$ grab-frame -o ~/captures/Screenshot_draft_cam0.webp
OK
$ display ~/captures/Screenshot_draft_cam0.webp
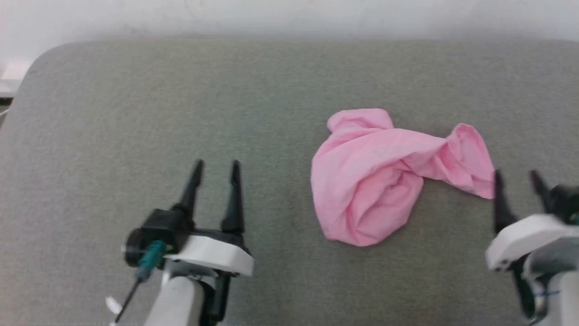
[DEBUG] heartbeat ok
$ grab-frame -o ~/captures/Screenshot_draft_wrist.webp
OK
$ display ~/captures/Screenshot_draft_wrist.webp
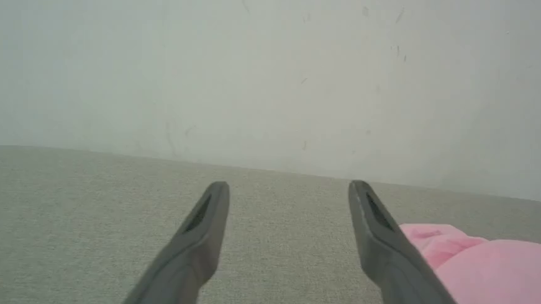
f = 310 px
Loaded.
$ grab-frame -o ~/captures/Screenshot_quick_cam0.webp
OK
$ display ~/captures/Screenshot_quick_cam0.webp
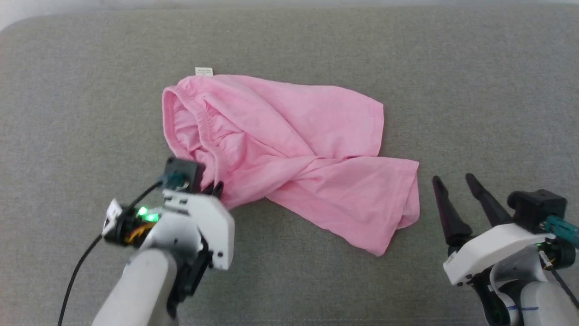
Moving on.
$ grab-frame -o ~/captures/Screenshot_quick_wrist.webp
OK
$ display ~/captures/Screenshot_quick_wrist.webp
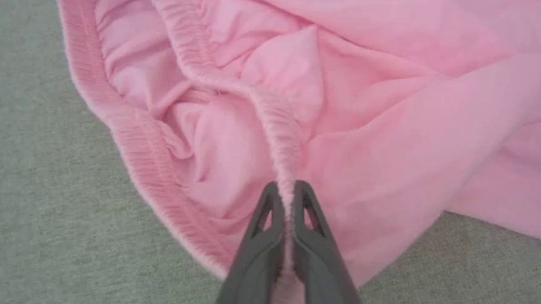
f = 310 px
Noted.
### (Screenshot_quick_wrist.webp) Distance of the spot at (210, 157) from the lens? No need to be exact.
Looks like 0.14 m.

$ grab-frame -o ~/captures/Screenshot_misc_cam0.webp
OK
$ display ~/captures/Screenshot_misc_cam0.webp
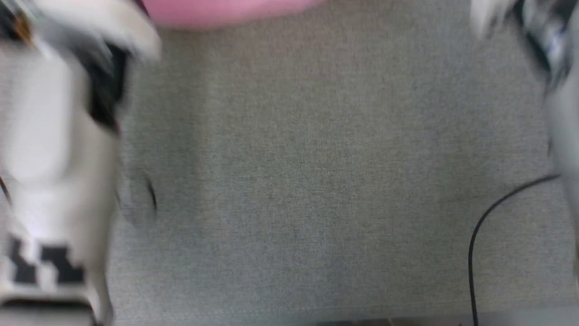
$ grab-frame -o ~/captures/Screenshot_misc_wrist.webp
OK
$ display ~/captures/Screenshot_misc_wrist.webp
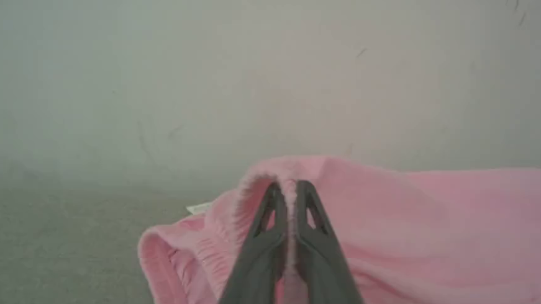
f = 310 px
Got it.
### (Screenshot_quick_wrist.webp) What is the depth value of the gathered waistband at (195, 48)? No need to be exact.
The camera is 0.14 m from the gathered waistband at (195, 48).

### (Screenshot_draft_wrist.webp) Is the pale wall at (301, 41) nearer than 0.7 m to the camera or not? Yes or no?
Yes

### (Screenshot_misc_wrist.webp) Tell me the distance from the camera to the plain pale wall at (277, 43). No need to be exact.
0.30 m from the camera.

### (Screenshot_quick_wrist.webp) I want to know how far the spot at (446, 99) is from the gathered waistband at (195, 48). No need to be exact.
It comes to 0.11 m.

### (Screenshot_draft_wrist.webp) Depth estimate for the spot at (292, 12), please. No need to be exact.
The camera is 0.51 m from the spot at (292, 12).

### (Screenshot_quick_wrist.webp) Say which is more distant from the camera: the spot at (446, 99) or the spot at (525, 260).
That would be the spot at (525, 260).

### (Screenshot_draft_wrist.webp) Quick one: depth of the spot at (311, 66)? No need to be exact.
The depth is 0.55 m.

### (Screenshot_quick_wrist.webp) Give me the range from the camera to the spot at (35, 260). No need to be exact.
It's about 0.15 m away.

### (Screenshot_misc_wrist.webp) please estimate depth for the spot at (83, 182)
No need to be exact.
Maybe 0.38 m.

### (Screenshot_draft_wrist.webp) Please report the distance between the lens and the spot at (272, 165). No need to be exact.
0.64 m.

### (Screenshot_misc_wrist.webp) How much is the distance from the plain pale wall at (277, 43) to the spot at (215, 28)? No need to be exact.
0.06 m or so.

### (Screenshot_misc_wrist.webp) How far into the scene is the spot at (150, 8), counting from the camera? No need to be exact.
Close to 0.28 m.

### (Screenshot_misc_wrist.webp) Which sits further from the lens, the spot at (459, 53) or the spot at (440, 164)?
It's the spot at (440, 164).

